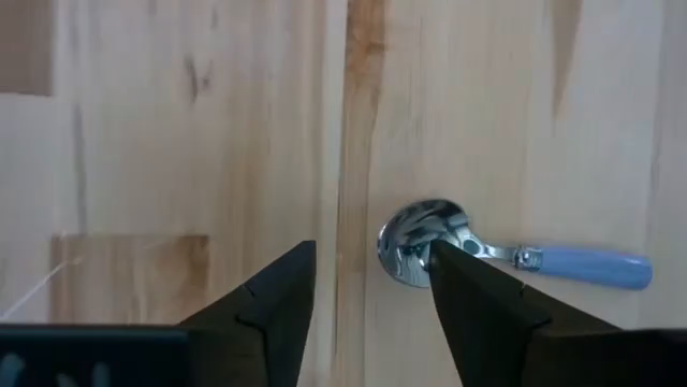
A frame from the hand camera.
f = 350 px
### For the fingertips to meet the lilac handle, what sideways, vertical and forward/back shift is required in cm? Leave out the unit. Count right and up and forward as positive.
[12.0, -3.8, 5.5]

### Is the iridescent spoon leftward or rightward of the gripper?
right

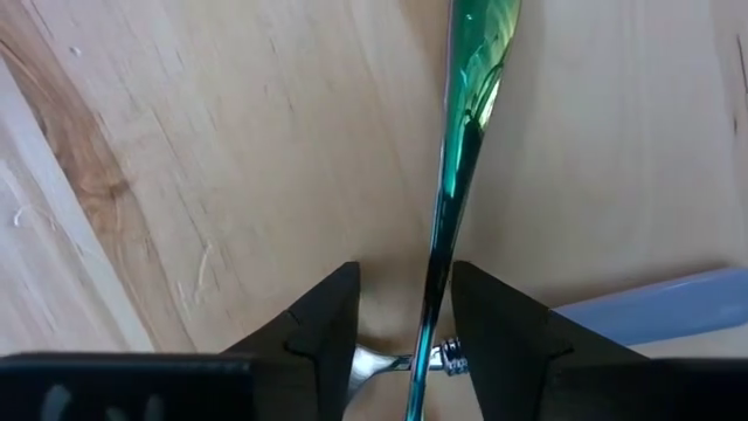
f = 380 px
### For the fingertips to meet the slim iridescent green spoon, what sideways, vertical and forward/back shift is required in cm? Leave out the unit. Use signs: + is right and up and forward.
[1.2, 4.8, -0.1]

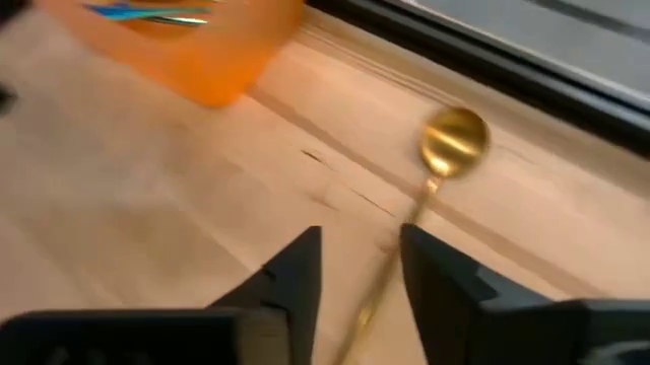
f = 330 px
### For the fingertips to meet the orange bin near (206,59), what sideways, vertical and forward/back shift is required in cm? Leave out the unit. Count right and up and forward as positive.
[-8.6, 5.6, 11.5]

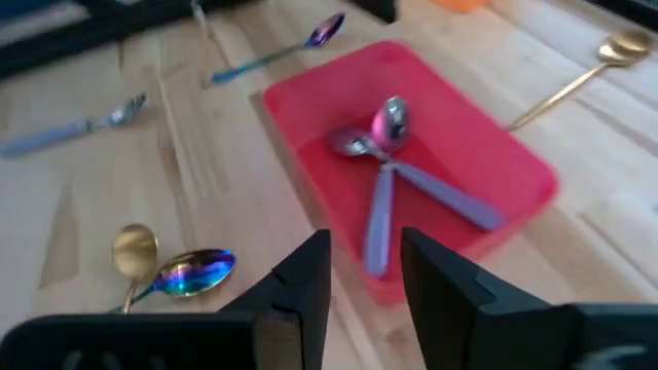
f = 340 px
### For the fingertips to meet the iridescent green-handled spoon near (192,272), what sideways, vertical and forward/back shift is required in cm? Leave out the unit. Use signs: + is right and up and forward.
[-11.2, -8.5, 10.3]

